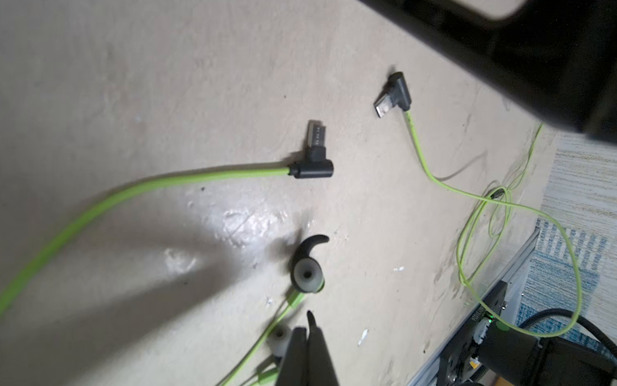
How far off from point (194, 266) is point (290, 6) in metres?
0.09

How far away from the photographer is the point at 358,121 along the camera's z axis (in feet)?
0.41

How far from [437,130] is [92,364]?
193 millimetres

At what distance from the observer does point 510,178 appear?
0.994 feet

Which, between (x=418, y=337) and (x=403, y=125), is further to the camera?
(x=418, y=337)

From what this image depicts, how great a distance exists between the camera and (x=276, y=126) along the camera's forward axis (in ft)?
0.33

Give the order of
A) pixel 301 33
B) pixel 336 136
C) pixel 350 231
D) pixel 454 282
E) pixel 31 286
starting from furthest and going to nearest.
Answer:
pixel 454 282 > pixel 350 231 > pixel 336 136 > pixel 301 33 > pixel 31 286

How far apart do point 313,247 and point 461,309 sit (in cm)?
27.4

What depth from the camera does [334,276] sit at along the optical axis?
14.4cm

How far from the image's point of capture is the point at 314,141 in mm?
111

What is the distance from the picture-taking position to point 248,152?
3.76 inches

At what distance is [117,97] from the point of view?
0.07 m

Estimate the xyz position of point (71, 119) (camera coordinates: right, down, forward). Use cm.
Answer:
(-5.6, -1.7, 6.5)

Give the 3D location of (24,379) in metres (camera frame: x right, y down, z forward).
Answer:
(-0.074, 0.046, 0.073)

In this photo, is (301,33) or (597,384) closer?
(301,33)

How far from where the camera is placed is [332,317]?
15.3 centimetres

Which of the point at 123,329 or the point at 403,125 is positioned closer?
the point at 123,329

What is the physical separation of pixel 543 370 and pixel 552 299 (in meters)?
0.37

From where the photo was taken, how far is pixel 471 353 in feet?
1.15

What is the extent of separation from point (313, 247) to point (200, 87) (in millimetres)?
80

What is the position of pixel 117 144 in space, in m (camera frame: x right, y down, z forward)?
(-0.050, -0.012, 0.072)

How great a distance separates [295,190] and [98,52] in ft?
0.24

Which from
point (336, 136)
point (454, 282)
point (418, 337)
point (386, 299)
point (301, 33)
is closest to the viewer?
point (301, 33)
